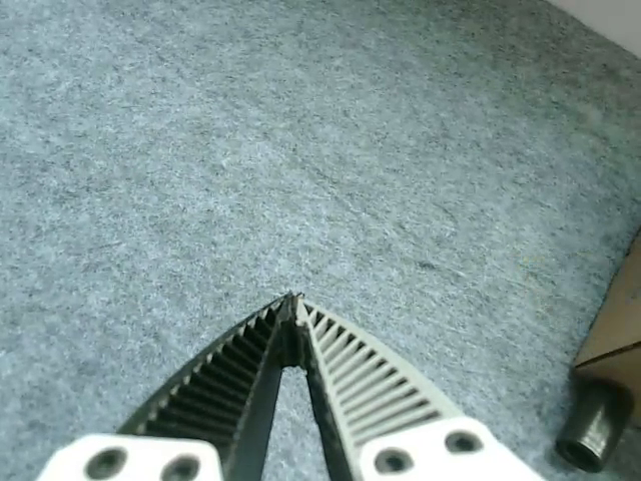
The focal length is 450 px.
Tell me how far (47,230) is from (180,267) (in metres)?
0.057

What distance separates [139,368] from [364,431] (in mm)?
120

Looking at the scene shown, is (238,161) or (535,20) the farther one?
(535,20)

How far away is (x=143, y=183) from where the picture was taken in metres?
0.212

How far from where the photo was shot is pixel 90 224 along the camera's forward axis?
196mm

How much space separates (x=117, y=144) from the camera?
0.220 m

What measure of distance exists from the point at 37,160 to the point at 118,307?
83 millimetres

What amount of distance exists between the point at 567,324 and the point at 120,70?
10.40 inches

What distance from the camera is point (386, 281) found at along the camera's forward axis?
0.211 m

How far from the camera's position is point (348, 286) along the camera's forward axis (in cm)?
20.6

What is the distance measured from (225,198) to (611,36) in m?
0.354

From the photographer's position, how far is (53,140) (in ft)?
0.701

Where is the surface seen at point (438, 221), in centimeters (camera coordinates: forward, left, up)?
(23.5, -6.2, 1.0)

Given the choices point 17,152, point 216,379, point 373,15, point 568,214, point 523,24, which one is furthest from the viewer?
point 523,24

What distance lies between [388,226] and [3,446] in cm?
17.7

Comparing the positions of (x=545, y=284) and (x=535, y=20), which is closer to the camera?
(x=545, y=284)

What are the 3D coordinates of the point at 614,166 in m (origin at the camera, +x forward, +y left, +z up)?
(0.287, -0.187, 0.047)

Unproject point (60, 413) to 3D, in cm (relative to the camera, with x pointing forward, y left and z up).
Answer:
(15.8, 9.0, -6.0)

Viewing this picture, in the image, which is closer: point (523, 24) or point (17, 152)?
point (17, 152)

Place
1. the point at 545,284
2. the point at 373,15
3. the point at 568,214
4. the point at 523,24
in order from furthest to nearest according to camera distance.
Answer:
the point at 523,24 → the point at 373,15 → the point at 568,214 → the point at 545,284

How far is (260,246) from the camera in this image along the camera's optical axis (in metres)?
0.208

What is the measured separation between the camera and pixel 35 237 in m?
0.188

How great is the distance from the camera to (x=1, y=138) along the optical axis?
0.684 ft
